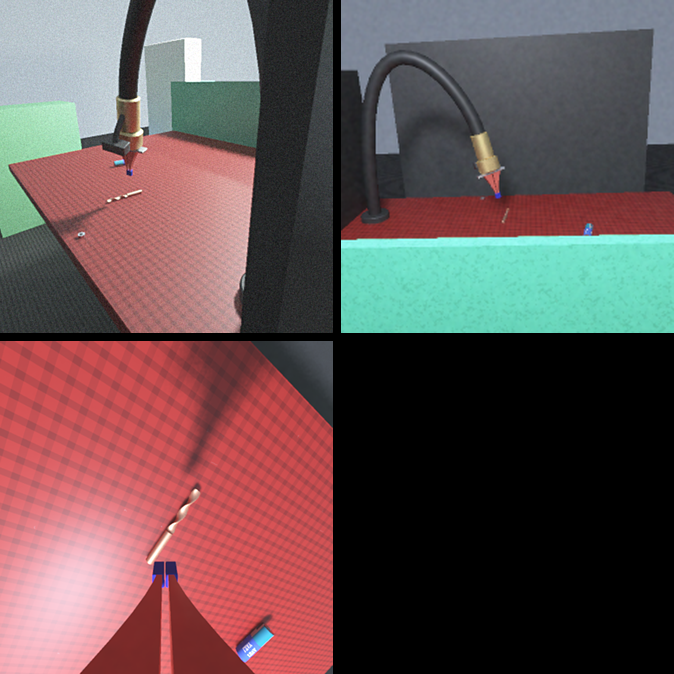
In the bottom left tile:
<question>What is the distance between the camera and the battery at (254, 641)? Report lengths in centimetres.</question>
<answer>25.2 centimetres</answer>
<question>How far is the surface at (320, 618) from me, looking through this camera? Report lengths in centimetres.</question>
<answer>30.2 centimetres</answer>
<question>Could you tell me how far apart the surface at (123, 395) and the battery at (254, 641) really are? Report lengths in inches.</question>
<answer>15.7 inches</answer>
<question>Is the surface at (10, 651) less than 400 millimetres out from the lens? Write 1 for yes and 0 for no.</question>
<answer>1</answer>
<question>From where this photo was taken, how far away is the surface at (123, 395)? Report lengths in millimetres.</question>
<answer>129 millimetres</answer>
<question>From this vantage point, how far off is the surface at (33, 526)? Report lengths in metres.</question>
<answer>0.145 metres</answer>
